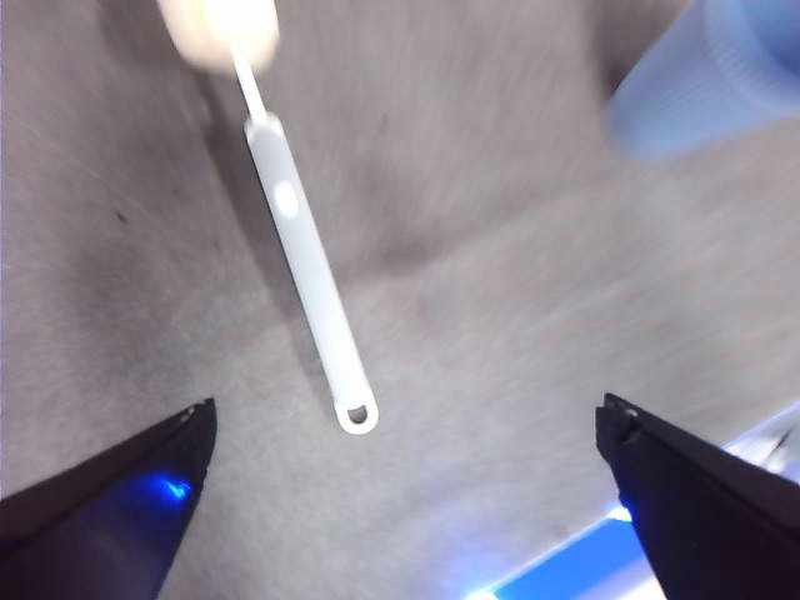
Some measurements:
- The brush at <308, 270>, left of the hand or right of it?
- left
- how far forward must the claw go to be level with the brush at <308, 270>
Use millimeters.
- 157 millimeters
